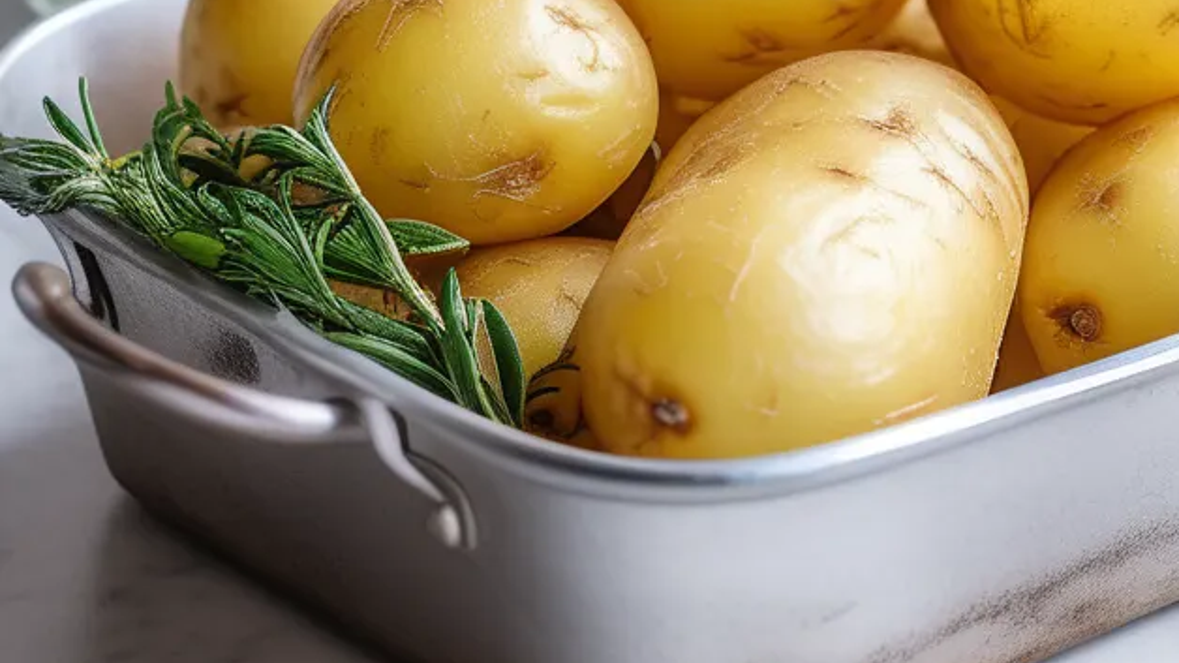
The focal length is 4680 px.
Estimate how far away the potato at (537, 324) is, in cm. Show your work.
Edges: (559, 236), (559, 440)
Actual span ≈ 3.7 cm
Apparent span = 440 − 236 = 204 px
Depth = focal length × actual span ÷ apparent span = 4680 × 3.7 ÷ 204 = 84.9 cm
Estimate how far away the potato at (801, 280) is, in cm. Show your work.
Edges: (593, 283), (1017, 283)
Actual span ≈ 7.3 cm
Apparent span = 1017 − 593 = 424 px
Depth = focal length × actual span ÷ apparent span = 4680 × 7.3 ÷ 424 = 80.6 cm
